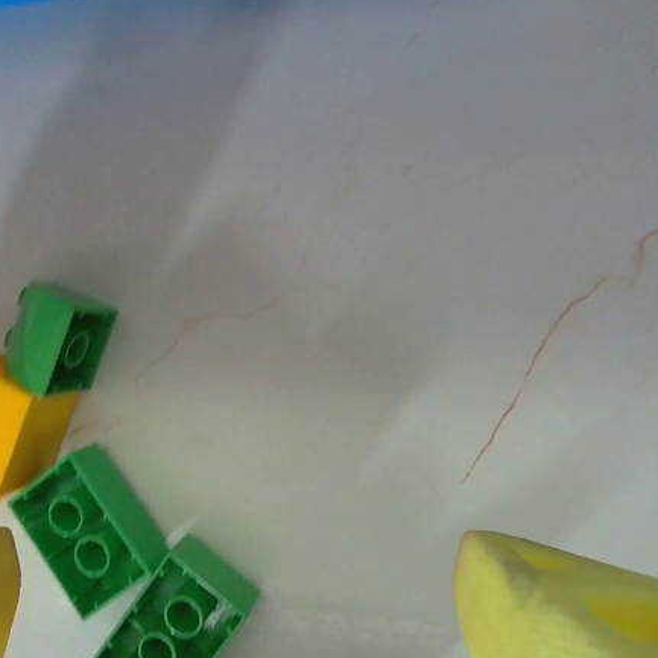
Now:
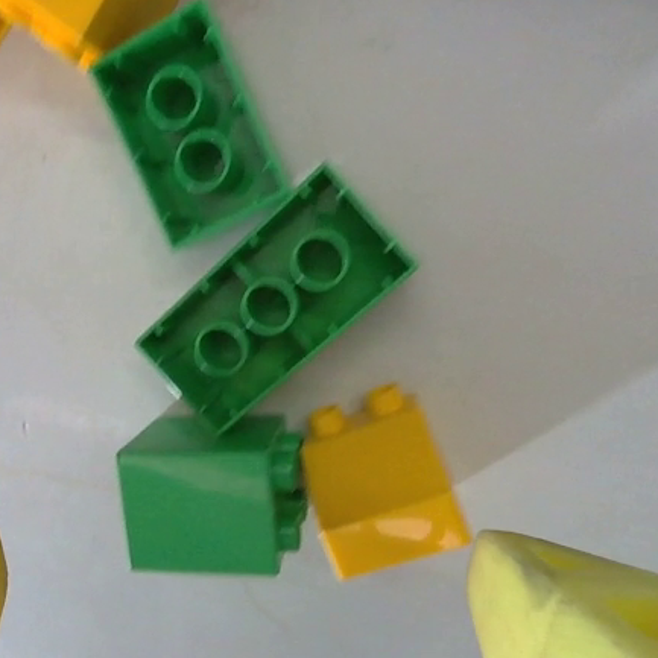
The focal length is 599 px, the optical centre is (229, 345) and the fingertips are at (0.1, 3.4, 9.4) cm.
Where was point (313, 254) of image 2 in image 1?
[179, 611]
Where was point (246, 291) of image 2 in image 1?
[139, 643]
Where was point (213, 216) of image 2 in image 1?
[106, 593]
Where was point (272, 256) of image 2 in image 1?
[151, 614]
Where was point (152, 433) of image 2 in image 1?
out of view
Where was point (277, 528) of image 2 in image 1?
out of view
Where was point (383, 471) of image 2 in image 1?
out of view
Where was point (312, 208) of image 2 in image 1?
[169, 581]
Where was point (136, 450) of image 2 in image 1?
out of view
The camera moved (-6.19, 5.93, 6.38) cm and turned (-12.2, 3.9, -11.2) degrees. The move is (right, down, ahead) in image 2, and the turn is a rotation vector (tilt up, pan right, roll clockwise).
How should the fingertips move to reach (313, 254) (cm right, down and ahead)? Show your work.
Match in image 1: (179, 611)
Lens distortion: small
Corrected for the turn = (179, 611) rotated by (12.2, -3.9, 11.2) degrees = (106, 455)
Parallax in x = 106 - 313 = -207 px
Pixels from centre = 106 - 229 = -123 px
Depth = (focal length × move right - pixels from centre × move ahead) / parallax = (599 × (-6.19) - (-123) × 6.38) / (-207) = (-3707.81 - (-784.74)) / (-207) = -2923.07 / (-207) = 14.1 cm
Right of the camera = (x - centre x) × depth / focal length = (313 - 229) × 14.1 / 599 = 2.0 cm
Down from the camera = (y - centre y) × depth / focal length = (254 - 345) × 14.1 / 599 = -2.1 cm
From the fingertips = (right, down, depth) - fingertips = (2.0, -2.1, 14.1) - (0.1, 3.4, 9.4) = (1.9, -5.5, 4.7) cm
Between the fingers? no
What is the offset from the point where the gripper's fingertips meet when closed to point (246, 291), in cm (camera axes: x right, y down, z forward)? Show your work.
Match in image 1: (139, 643)
Lens distortion: small
Corrected for the turn = (139, 643) rotated by (12.2, -3.9, 11.2) degrees = (64, 476)
Parallax in y = 476 - 291 = 185 px
Pixels from centre = 476 - 345 = 131 px
Depth = (focal length × move down - pixels from centre × move ahead) / parallax = (599 × 5.93 - 131 × 6.38) / 185 = (3552.07 - 835.78) / 185 = 2716.29 / 185 = 14.7 cm
Right of the camera = (x - centre x) × depth / focal length = (246 - 229) × 14.7 / 599 = 0.4 cm
Down from the camera = (y - centre y) × depth / focal length = (291 - 345) × 14.7 / 599 = -1.3 cm
From the fingertips = (right, down, depth) - fingertips = (0.4, -1.3, 14.7) - (0.1, 3.4, 9.4) = (0.3, -4.7, 5.3) cm
Between the fingers? no
